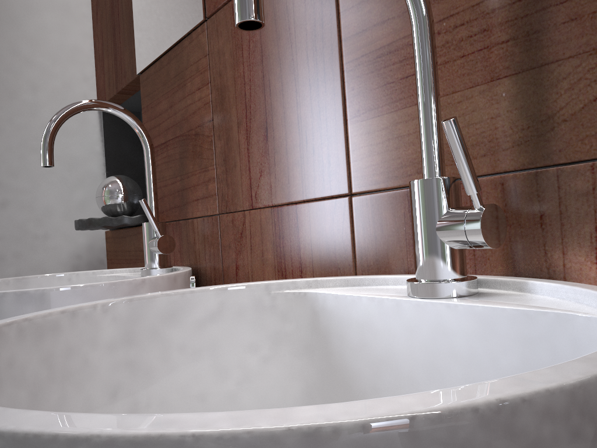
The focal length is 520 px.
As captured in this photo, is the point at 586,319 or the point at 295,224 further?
the point at 295,224

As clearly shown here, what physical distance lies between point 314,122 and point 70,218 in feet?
2.94

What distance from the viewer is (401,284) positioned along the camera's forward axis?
1.62 feet

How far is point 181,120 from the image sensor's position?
0.94 metres

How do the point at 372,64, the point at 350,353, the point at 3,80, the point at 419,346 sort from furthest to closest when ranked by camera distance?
the point at 3,80 → the point at 372,64 → the point at 350,353 → the point at 419,346

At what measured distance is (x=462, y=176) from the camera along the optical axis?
38cm

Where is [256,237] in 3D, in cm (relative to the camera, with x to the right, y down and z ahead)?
(-6, 2, 75)

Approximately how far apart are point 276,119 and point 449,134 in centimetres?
36

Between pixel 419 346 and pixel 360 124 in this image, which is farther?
pixel 360 124

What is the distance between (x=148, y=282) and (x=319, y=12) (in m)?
0.42

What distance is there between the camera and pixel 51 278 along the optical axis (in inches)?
39.6

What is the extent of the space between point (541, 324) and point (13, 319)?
356 mm

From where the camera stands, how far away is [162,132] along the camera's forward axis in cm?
101

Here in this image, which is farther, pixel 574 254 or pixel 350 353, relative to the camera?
pixel 350 353

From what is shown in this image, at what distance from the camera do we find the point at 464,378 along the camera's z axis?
37 cm

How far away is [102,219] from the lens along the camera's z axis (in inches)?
43.6

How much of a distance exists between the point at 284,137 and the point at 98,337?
14.0 inches

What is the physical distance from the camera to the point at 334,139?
1.97 feet

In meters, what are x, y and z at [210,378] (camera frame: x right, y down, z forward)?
(-0.09, 0.15, 0.51)

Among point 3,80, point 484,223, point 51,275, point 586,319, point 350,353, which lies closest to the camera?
point 586,319

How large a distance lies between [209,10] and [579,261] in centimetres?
68

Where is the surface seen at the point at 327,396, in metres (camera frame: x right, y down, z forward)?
(0.03, 0.17, 0.50)

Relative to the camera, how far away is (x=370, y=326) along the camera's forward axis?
45 cm
